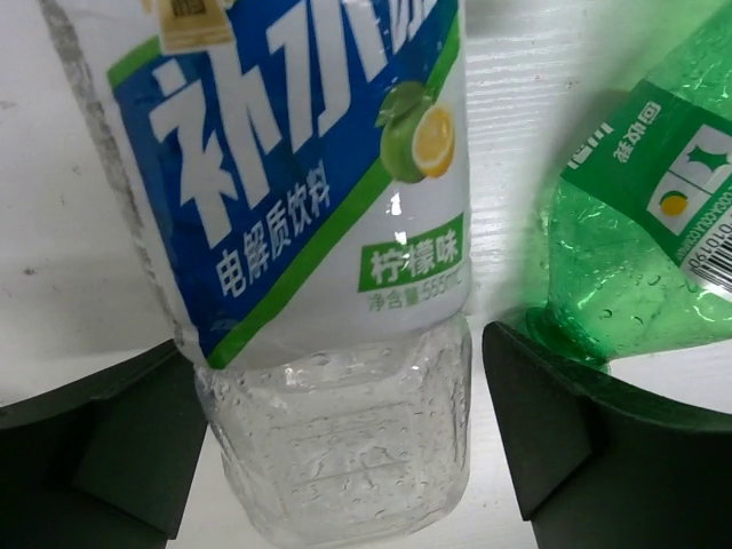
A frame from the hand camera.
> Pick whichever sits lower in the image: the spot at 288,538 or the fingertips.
The spot at 288,538 is lower in the image.
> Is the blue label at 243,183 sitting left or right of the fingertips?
Should be left.
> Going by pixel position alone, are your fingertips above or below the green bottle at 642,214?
The fingertips appear below the green bottle at 642,214 in the frame.
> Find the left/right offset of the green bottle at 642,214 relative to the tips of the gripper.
That's 72 millimeters right.
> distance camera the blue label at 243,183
It's about 63 millimeters away.
